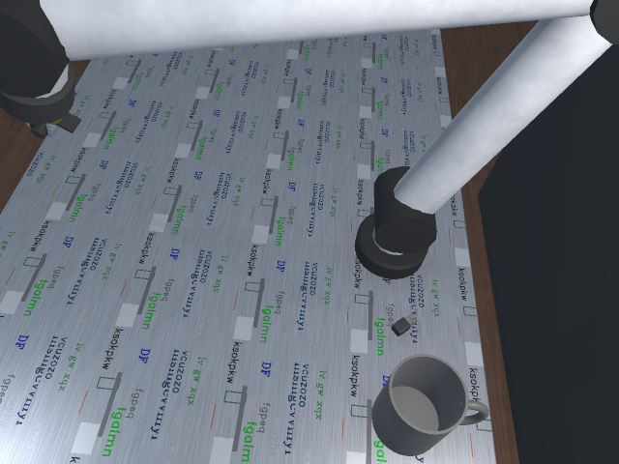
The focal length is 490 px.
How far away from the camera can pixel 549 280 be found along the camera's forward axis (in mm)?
1202

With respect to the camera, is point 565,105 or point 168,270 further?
point 565,105

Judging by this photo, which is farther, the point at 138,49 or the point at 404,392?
the point at 404,392

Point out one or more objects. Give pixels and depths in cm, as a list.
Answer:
- plug (403,325): 66.5 cm
- mug (423,405): 61.2 cm

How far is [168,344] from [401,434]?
313 mm

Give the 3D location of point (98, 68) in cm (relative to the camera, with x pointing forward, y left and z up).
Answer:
(95.5, 41.4, 32.1)

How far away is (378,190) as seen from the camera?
66.9 cm

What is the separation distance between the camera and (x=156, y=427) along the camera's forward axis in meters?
0.577

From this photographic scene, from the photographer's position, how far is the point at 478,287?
5.085ft

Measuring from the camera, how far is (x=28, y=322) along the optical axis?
0.641 metres

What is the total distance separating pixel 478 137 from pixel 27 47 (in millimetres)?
426

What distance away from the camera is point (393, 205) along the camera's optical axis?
63.2cm

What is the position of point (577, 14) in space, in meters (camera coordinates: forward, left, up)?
(0.408, -0.225, 0.182)

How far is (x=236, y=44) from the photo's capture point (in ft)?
1.347

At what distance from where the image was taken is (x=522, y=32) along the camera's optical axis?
245.8 centimetres

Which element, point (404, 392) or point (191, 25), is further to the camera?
point (404, 392)

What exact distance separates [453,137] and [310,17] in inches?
9.23

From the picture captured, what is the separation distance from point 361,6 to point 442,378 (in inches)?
16.07
